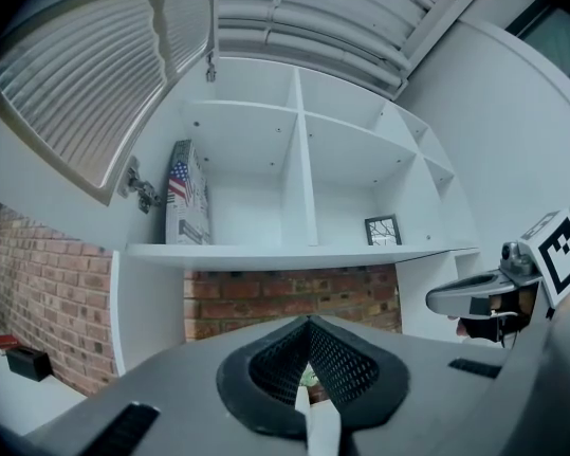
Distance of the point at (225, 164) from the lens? Roughly 47.2 cm.
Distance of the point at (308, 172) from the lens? Roughly 26.2 cm.
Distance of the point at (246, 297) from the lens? Roughly 45.5 cm.
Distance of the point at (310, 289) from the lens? Roughly 49.6 cm.
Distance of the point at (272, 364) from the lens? Roughly 6.4 cm.
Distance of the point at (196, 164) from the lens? Roughly 35.8 cm.
